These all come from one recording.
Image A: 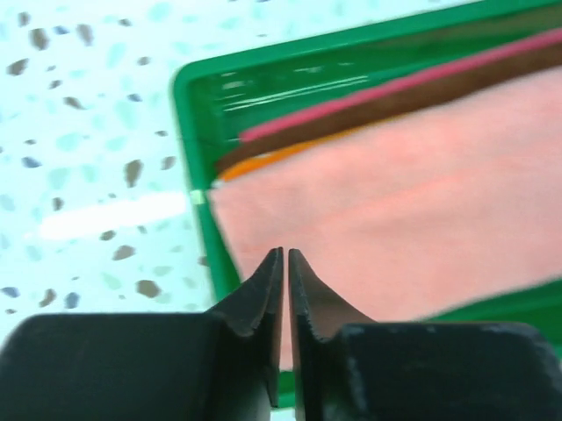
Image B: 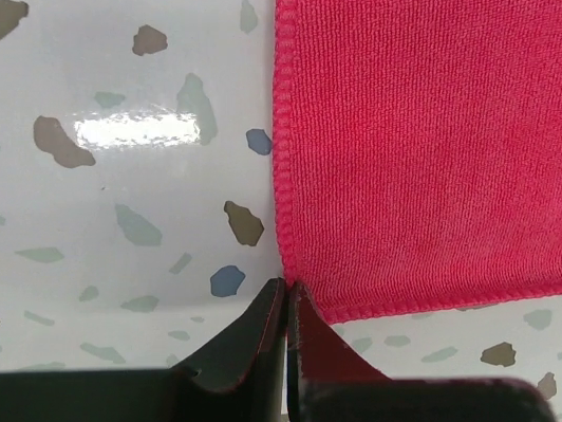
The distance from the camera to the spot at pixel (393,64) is 0.125 metres.
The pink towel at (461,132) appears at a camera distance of 0.134 metres.
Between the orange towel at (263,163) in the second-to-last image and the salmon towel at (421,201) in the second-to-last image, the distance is 0.104 metres.
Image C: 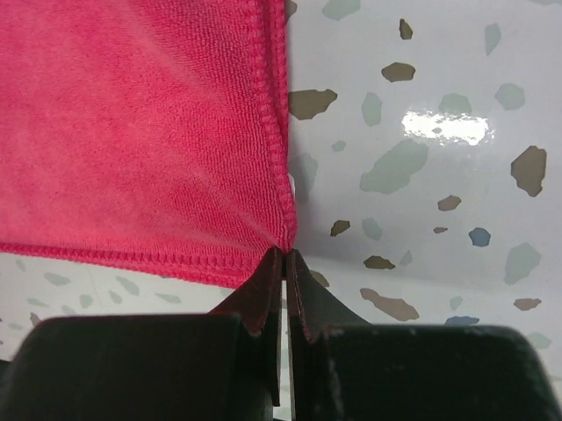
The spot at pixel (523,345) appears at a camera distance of 0.032 metres.
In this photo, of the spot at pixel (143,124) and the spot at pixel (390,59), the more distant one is the spot at pixel (143,124).
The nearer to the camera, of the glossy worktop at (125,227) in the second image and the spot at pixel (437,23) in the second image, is the spot at pixel (437,23) in the second image.
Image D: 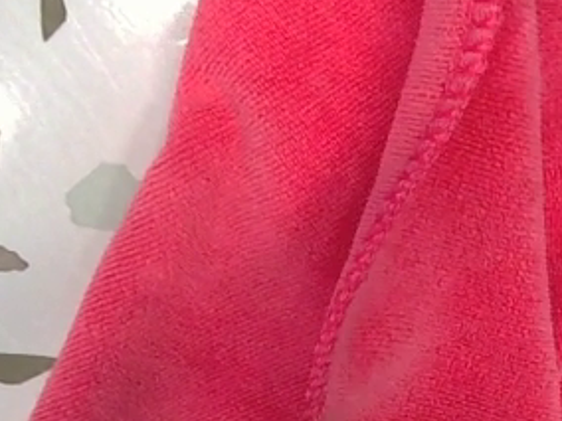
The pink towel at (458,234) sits 0.150 metres from the camera.
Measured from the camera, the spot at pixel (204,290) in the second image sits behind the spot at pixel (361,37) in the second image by 0.040 metres.
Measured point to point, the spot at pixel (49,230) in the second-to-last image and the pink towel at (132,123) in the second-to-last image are 0.087 metres apart.
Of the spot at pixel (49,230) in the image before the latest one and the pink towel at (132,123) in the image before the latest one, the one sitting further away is the spot at pixel (49,230) in the image before the latest one.
